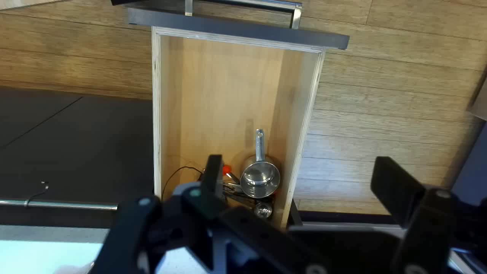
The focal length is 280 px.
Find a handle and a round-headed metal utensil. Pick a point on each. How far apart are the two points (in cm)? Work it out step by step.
Handle: pixel (259, 132), depth ~ 53.1 cm
Round-headed metal utensil: pixel (261, 175), depth ~ 57.7 cm
Gap in the image plane ~ 8.8 cm
Depth gap = 57.7 - 53.1 = 4.6 cm
Total distance = sqrt(gap in the image plane**2 + depth gap**2) = sqrt(8.8**2 + 4.6**2) = 9.9 cm
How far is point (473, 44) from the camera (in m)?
1.27
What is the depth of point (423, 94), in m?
1.36
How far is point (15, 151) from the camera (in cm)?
73.0
